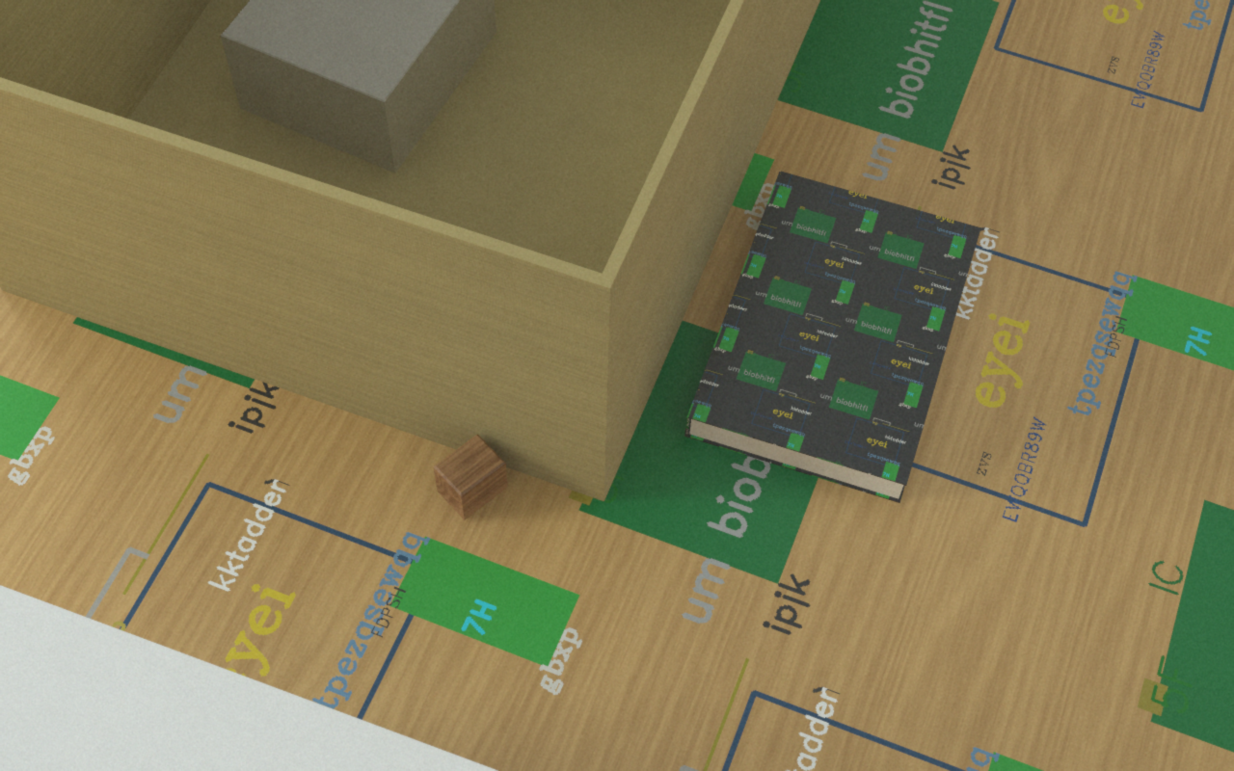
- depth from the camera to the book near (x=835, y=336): 99 centimetres
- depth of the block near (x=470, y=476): 93 centimetres
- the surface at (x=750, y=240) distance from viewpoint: 106 centimetres
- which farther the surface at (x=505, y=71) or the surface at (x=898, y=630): the surface at (x=505, y=71)
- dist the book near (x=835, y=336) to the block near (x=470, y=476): 24 centimetres
